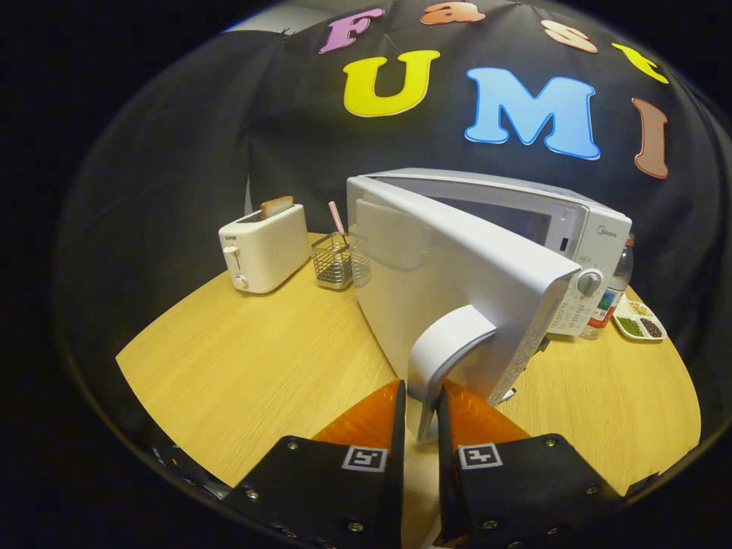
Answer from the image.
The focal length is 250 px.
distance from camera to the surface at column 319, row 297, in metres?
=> 0.482 m
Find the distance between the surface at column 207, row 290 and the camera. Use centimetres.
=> 57.2 cm
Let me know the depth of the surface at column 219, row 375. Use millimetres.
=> 326 mm
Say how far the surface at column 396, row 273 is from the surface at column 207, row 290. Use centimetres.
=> 58.3 cm
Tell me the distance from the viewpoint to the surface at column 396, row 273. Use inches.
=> 8.4 in
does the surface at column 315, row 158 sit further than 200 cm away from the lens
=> no
